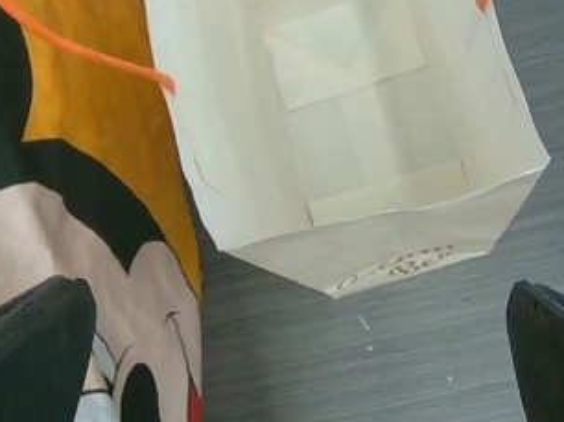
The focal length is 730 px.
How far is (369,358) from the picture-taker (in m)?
0.487

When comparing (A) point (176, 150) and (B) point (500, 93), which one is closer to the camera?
(B) point (500, 93)

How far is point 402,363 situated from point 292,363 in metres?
0.075

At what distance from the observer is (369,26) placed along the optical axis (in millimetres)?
532

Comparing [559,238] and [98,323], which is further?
[559,238]

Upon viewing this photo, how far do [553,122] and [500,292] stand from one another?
0.124m

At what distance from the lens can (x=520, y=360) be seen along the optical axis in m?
0.141

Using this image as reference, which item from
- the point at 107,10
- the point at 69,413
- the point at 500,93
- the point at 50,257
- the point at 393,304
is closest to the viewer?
the point at 69,413

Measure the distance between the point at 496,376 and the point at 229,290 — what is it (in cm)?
19.1

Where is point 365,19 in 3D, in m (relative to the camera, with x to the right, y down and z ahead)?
(0.063, -0.142, 0.533)

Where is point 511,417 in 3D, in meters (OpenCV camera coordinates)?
(0.149, 0.134, 0.463)

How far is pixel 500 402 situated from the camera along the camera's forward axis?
466 mm

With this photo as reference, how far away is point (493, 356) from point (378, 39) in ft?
0.784

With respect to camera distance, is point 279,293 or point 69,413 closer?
point 69,413

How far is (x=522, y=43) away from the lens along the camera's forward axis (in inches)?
19.95

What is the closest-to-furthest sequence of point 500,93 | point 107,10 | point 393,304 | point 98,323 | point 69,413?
point 69,413
point 500,93
point 98,323
point 107,10
point 393,304

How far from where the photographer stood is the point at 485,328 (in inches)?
18.74

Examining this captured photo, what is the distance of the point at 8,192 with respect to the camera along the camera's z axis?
0.341 meters

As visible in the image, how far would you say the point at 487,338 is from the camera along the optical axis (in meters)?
0.475

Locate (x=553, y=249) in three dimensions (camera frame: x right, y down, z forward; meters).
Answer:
(0.182, 0.026, 0.477)

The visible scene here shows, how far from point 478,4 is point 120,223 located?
0.826 ft

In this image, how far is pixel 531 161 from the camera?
23.4 cm

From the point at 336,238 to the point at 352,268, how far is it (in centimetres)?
11.7
